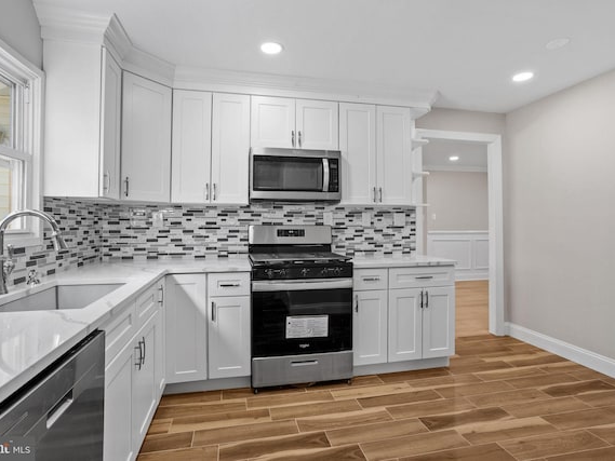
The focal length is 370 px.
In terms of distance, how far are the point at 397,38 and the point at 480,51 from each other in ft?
2.13

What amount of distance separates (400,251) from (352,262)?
94 cm

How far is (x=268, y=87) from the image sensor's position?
299cm

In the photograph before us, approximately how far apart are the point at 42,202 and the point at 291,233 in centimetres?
179

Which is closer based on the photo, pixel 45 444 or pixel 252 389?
pixel 45 444

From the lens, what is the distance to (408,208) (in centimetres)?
360

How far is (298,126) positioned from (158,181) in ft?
3.94

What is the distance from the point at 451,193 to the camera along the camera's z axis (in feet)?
25.9

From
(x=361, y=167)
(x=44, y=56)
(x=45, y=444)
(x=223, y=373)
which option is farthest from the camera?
(x=361, y=167)

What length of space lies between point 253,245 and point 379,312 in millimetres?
1193

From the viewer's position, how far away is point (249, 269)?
2.62 m

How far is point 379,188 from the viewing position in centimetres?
324

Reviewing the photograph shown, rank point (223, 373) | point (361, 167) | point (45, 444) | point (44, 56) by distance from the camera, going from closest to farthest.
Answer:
point (45, 444)
point (44, 56)
point (223, 373)
point (361, 167)

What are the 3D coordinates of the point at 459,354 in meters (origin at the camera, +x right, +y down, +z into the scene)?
(1.39, 1.13, 3.36)

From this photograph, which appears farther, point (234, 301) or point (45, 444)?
point (234, 301)

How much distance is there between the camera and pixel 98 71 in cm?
221

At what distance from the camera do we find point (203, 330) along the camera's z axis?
2.57m

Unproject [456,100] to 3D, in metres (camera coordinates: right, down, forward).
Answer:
(1.43, -1.25, 3.54)

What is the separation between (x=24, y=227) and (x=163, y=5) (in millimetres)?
1461

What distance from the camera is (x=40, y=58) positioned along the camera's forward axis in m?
2.13

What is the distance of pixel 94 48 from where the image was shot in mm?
2205

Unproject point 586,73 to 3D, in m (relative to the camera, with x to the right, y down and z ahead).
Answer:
(2.23, -1.26, 2.96)

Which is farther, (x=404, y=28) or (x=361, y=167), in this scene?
(x=361, y=167)
